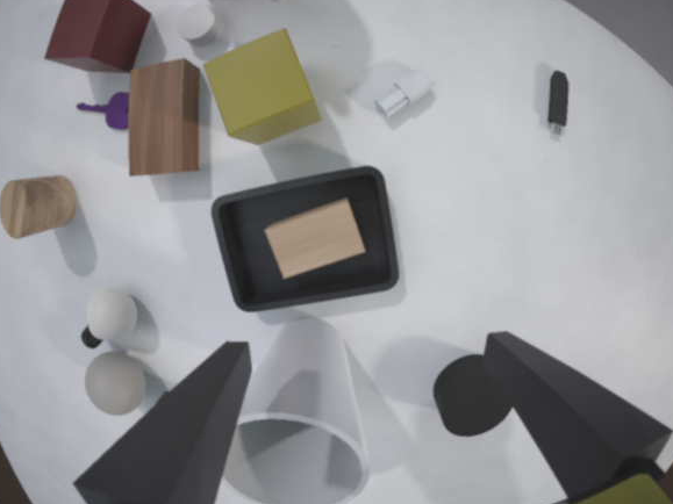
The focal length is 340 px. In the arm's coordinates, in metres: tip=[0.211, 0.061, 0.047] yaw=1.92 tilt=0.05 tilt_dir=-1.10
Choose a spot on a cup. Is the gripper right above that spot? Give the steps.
Cup: pixel (294, 448)
Spot straight below the gripper: (357, 262)
Error right in the picture ≈ -0.035 m
Error up in the picture ≈ -0.086 m
Picture right, in the arm's axes = (cos(yaw), sin(yaw)) = (cos(1.92), sin(1.92)) = (-0.342, 0.940)
Picture up, in the arm's axes = (-sin(yaw), cos(yaw)) = (-0.940, -0.342)
Move = error right · picture right + error up · picture up = -0.035 · (-0.342, 0.940) + (-0.086) · (-0.940, -0.342) = (0.093, -0.003) m
New position = tip + move = (0.211, 0.061) + (0.093, -0.003) = (0.304, 0.058) m
Length of the move = √(0.093² + (-0.003)²) = 0.093 m
Lined up (within 0.02 m)? 0.093 ≥ 0.02, so no
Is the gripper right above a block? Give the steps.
Block: pixel (315, 238)
Spot straight below the gripper: (357, 262)
Error right in the picture ≈ -0.023 m
Error up in the picture ≈ 0.018 m
Picture right, in the arm's axes = (cos(yaw), sin(yaw)) = (cos(1.92), sin(1.92)) = (-0.342, 0.940)
Picture up, in the arm's axes = (-sin(yaw), cos(yaw)) = (-0.940, -0.342)
Move = error right · picture right + error up · picture up = -0.023 · (-0.342, 0.940) + 0.018 · (-0.940, -0.342) = (-0.009, -0.028) m
New position = tip + move = (0.211, 0.061) + (-0.009, -0.028) = (0.202, 0.033) m
Length of the move = √((-0.009)² + (-0.028)²) = 0.029 m
Lined up (within 0.02 m)? 0.029 ≥ 0.02, so no
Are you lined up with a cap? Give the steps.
Cap: pixel (470, 397)
Spot straight below the gripper: (357, 262)
Error right in the picture ≈ 0.074 m
Error up in the picture ≈ -0.084 m
Picture right, in the arm's axes = (cos(yaw), sin(yaw)) = (cos(1.92), sin(1.92)) = (-0.342, 0.940)
Picture up, in the arm's axes = (-sin(yaw), cos(yaw)) = (-0.940, -0.342)
Move = error right · picture right + error up · picture up = 0.074 · (-0.342, 0.940) + (-0.084) · (-0.940, -0.342) = (0.054, 0.098) m
New position = tip + move = (0.211, 0.061) + (0.054, 0.098) = (0.265, 0.159) m
Length of the move = √(0.054² + 0.098²) = 0.112 m
Lined up (within 0.02 m)? 0.112 ≥ 0.02, so no
